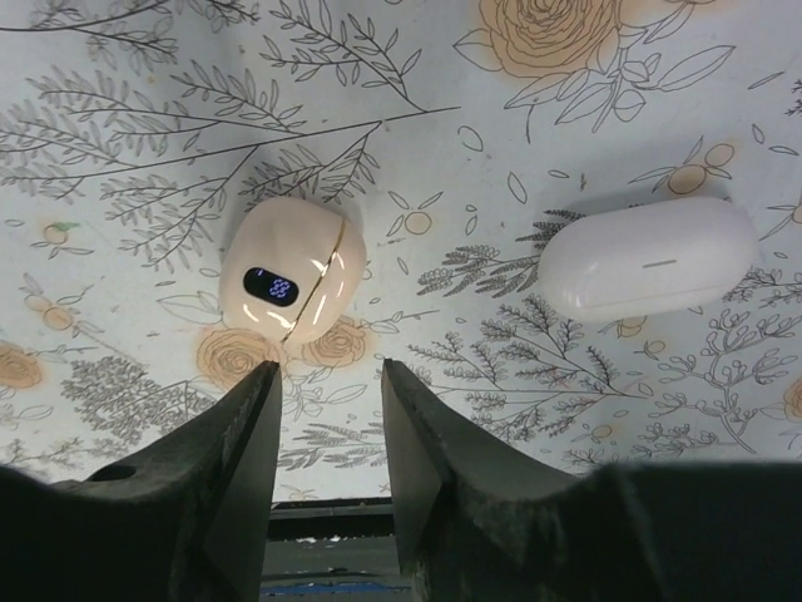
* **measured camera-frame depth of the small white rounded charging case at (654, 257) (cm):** 17.0
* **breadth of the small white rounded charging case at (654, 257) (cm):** 3.6
